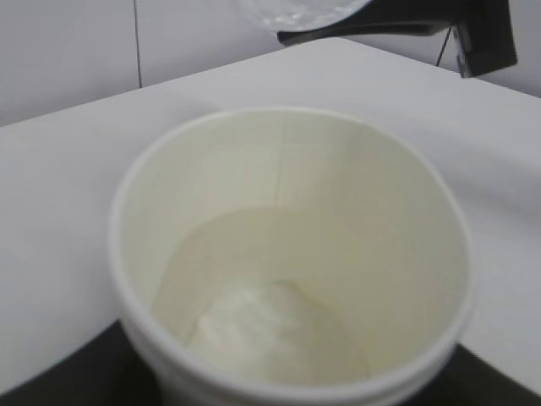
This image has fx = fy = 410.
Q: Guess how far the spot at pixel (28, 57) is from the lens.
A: Roughly 331 mm.
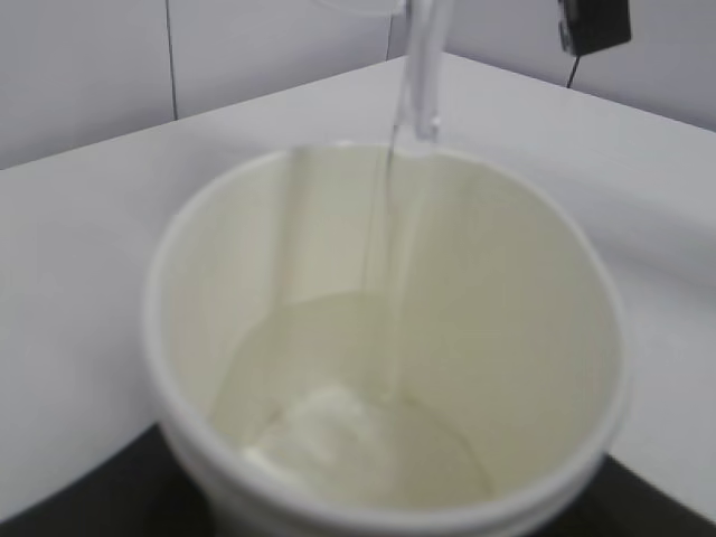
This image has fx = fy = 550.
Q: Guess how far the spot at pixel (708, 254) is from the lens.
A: Roughly 343 mm.
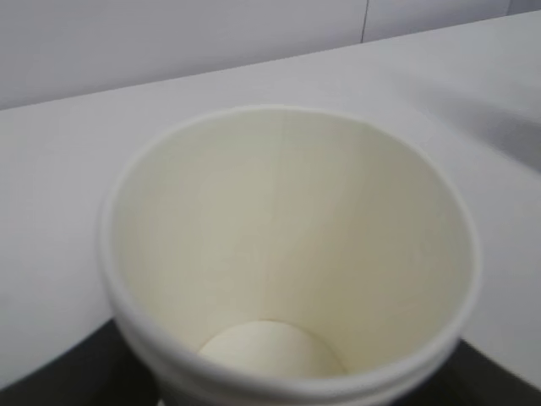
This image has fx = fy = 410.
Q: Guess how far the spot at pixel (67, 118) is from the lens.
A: Roughly 286 mm.
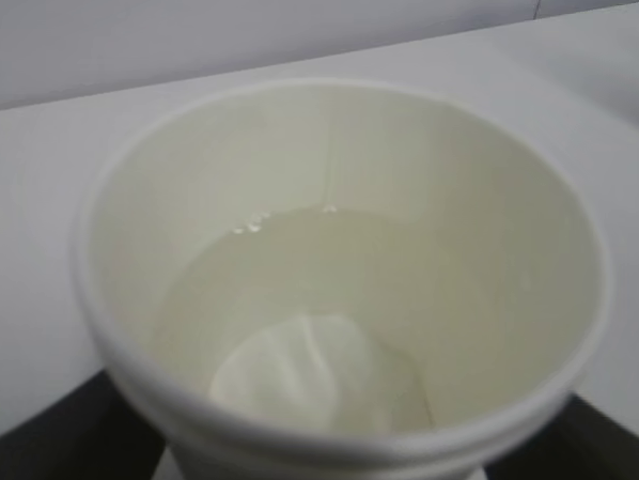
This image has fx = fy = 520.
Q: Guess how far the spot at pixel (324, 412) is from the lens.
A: Roughly 142 mm.
